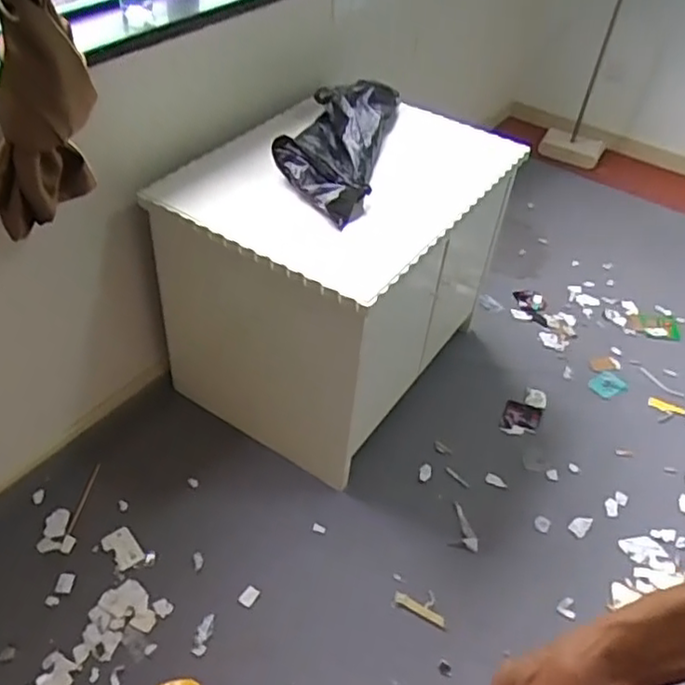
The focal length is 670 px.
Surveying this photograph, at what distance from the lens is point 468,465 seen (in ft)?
5.658

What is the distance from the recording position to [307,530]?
61.44 inches

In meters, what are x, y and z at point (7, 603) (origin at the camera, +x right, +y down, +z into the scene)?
(-0.696, 0.543, 1.389)

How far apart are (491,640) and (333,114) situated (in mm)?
1329

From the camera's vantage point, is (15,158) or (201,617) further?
(201,617)

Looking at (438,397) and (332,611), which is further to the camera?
(438,397)

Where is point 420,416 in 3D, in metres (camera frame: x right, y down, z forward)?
(0.206, 0.196, 1.772)

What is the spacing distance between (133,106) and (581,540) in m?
1.484

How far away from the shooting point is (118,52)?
4.750ft

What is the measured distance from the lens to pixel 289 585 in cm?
146.6

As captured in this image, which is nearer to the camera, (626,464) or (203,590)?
(203,590)

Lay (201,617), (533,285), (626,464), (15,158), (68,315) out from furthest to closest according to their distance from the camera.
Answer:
(533,285)
(626,464)
(68,315)
(201,617)
(15,158)

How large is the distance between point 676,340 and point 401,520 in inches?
47.78

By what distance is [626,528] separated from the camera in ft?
5.357

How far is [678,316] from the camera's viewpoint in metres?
2.267

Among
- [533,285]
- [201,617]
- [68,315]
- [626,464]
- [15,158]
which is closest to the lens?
[15,158]

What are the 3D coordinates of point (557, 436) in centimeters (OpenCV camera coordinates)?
(59.4, 26.0, 184.1)

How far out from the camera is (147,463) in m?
1.653

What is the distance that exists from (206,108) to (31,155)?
0.613 metres

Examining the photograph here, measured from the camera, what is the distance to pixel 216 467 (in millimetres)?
1686

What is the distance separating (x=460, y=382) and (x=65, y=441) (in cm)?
105.6

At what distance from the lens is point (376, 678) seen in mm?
1339

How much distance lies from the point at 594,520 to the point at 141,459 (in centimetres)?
112.5
